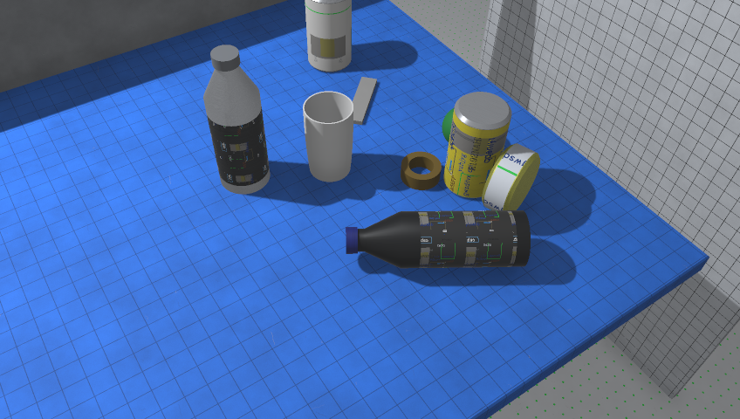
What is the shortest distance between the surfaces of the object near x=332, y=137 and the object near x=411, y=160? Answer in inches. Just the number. 2.5
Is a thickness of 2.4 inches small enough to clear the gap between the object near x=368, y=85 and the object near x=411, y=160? Yes
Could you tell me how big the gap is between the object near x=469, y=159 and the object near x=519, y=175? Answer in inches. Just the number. 0.2
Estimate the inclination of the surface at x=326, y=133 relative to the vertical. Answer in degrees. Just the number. 0
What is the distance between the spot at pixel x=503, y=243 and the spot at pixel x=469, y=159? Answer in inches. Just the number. 4.6
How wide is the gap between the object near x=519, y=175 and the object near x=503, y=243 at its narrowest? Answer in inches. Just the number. 0.3
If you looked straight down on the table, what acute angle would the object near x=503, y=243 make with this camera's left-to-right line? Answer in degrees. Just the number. 2
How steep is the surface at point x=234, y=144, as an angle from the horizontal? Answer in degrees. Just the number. 90
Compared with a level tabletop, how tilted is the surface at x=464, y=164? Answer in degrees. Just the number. 90
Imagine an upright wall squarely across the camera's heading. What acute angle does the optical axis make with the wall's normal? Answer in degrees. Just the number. 49
